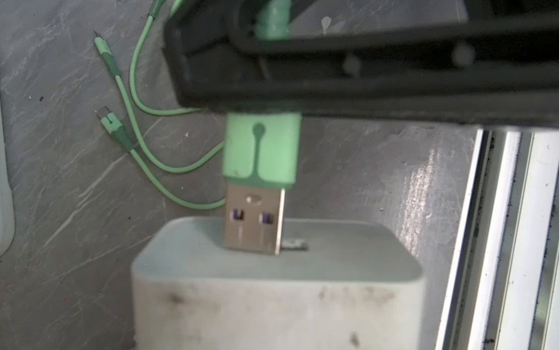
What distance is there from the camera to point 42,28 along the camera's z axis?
0.26 metres

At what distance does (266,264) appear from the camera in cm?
6.3

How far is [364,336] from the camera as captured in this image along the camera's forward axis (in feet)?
0.19

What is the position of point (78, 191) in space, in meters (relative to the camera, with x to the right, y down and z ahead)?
(-0.146, 0.011, 0.244)

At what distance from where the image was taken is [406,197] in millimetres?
238

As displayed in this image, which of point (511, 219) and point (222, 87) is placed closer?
point (222, 87)

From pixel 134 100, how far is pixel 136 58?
2.9 centimetres

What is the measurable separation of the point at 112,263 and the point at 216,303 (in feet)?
0.70

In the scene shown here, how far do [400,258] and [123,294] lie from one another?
223 mm

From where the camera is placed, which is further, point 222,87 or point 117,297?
point 117,297

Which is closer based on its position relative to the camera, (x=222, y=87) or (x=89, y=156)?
(x=222, y=87)

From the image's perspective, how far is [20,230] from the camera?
0.792 feet

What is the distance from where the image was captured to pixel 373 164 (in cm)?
24.1

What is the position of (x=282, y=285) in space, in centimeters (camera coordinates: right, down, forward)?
(0.0, 1.7, 5.6)

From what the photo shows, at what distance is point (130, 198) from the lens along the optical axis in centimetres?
24.2

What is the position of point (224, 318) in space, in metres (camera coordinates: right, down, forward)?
(-0.009, 0.023, 0.057)

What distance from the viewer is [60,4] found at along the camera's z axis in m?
0.26

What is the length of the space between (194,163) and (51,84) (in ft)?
0.40

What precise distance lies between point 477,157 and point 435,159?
0.100 feet

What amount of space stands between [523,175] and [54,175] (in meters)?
0.33

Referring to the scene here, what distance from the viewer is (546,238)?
0.23m
